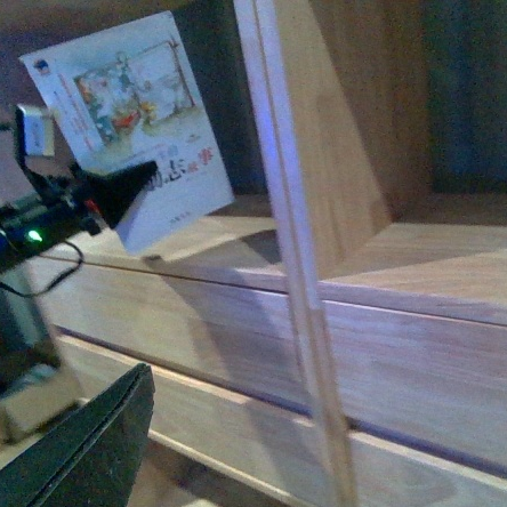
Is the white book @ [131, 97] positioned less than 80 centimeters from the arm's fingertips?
yes
